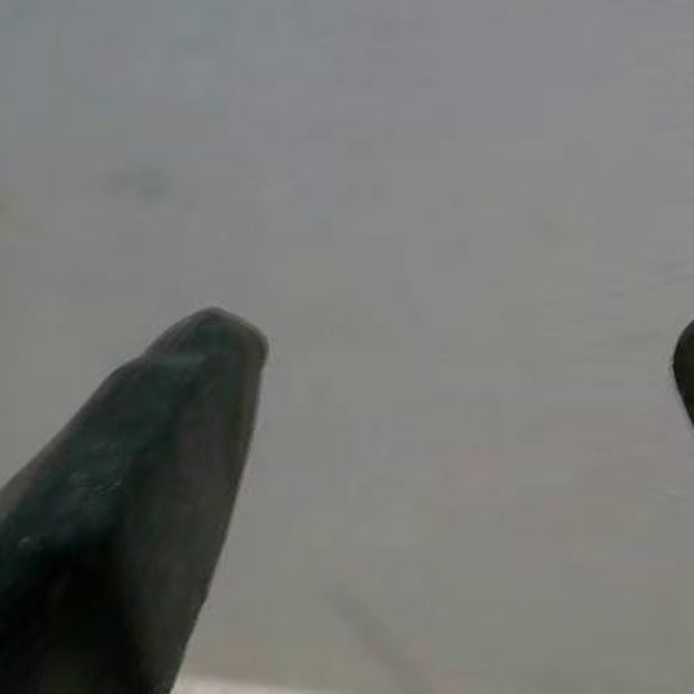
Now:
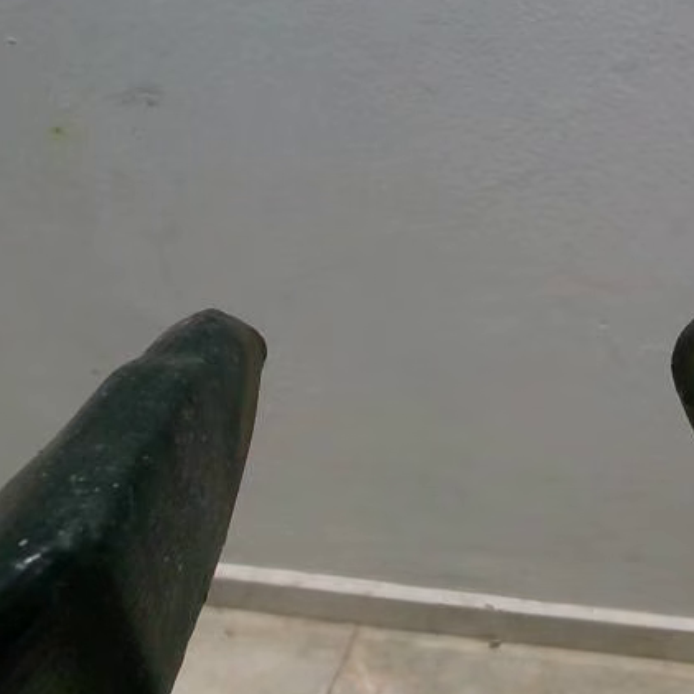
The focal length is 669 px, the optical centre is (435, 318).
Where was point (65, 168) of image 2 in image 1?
[20, 250]
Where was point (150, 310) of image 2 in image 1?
hidden
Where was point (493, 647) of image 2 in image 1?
out of view
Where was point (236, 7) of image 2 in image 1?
[355, 77]
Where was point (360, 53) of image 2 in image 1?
[535, 172]
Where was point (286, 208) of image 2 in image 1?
[357, 345]
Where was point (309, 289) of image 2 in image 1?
[362, 437]
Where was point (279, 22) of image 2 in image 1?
[420, 109]
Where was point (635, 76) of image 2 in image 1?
out of view
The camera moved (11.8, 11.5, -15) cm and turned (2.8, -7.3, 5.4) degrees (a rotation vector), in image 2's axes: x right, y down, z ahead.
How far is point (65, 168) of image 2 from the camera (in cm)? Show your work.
Match in image 1: (20, 250)
Lens distortion: small
Corrected for the turn = (20, 250) rotated by (-2.8, 7.3, -5.4) degrees = (128, 319)
Disparity in y = 319 - 168 = 151 px
Pixels from centre = 319 - 318 = 1 px
Depth = (focal length × move down - pixels from centre × move ahead) / disparity = (669 × 11.5 - 1 × (-15)) / 151 = (7693.5 - (-15)) / 151 = 7708.5 / 151 = 51.0 cm
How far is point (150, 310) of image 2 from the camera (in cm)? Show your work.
Match in image 1: hidden, so can't triangulate
Estimated depth ≈ 58.8 cm
